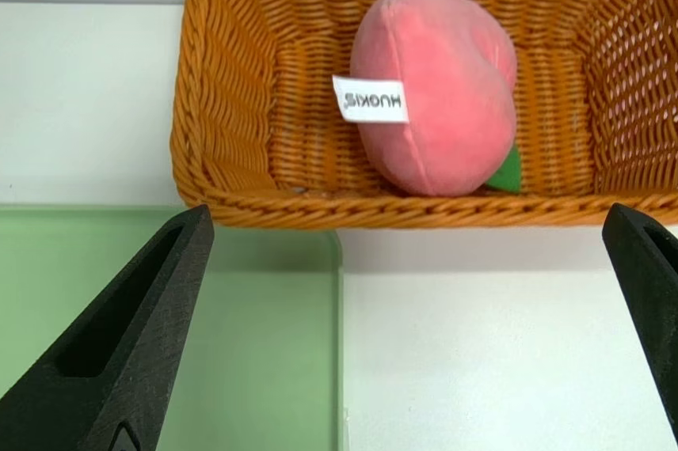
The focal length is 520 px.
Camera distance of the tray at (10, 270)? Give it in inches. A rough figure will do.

13 in.

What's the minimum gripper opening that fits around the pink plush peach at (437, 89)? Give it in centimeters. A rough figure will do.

10 cm.

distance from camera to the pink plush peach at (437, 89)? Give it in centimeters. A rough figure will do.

25 cm.

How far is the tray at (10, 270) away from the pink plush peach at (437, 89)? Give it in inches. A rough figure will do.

11 in.

